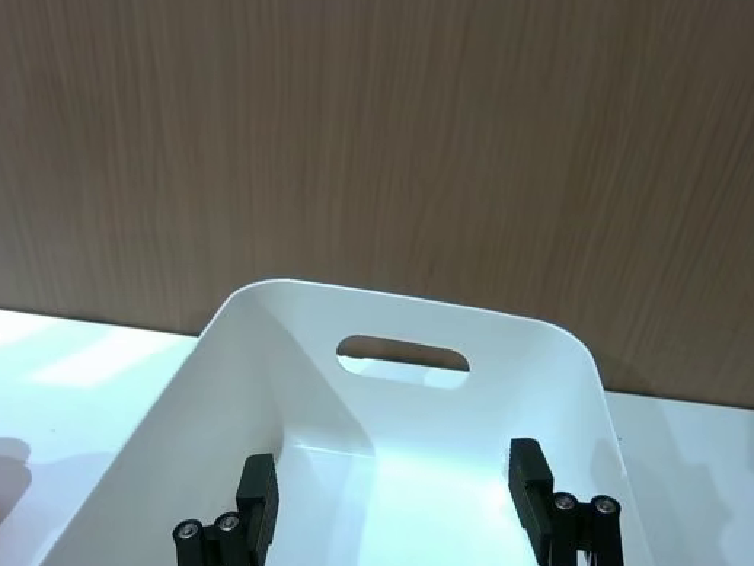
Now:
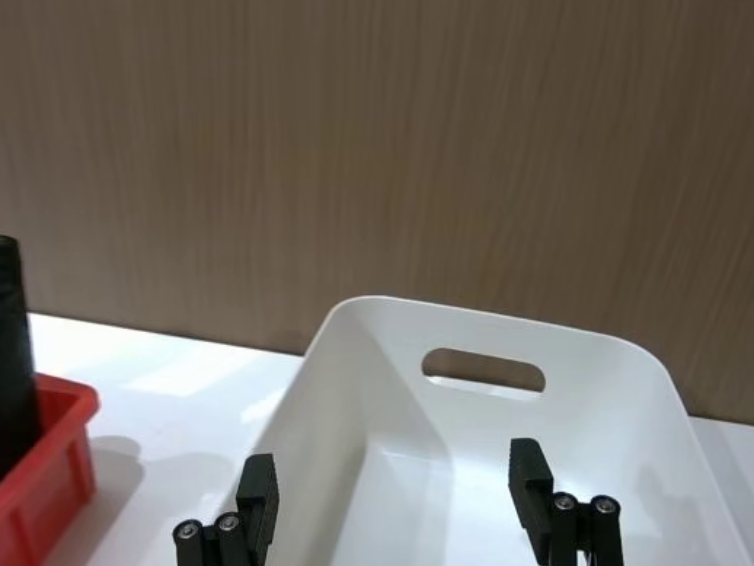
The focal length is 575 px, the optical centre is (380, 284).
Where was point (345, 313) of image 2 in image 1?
[246, 299]
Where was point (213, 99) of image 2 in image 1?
[97, 53]
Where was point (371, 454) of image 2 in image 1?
[288, 448]
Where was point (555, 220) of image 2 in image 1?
[485, 191]
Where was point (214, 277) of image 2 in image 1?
[119, 254]
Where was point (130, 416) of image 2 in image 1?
[21, 413]
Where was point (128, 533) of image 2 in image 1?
[5, 549]
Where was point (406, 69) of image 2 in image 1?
[314, 19]
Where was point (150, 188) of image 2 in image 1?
[36, 156]
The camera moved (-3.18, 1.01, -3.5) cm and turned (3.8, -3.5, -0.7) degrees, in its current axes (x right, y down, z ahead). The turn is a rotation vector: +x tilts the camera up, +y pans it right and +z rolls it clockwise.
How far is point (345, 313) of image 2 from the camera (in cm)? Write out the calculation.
Match in image 1: (246, 299)
Lens distortion: small
With the camera's turn undone = (246, 299) rotated by (-3.8, 3.5, 0.7) degrees = (282, 335)
Parallax in x = 282 - 345 = -63 px
Pixels from centre = 282 - 380 = -98 px
Depth = (focal length * move right - pixels from centre * move ahead) / parallax = (575 * (-3.18) - (-98) * (-3.5)) / (-63) = (-1828.5 - 343) / (-63) = -2171.5 / (-63) = 34.5 cm
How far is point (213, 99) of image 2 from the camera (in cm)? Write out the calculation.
Match in image 1: (97, 53)
Lens distortion: small
With the camera's turn undone = (97, 53) rotated by (-3.8, 3.5, 0.7) degrees = (148, 99)
Parallax in x = 148 - 213 = -65 px
Pixels from centre = 148 - 380 = -232 px
Depth = (focal length * move right - pixels from centre * move ahead) / parallax = (575 * (-3.18) - (-232) * (-3.5)) / (-65) = (-1828.5 - 812) / (-65) = -2640.5 / (-65) = 40.6 cm
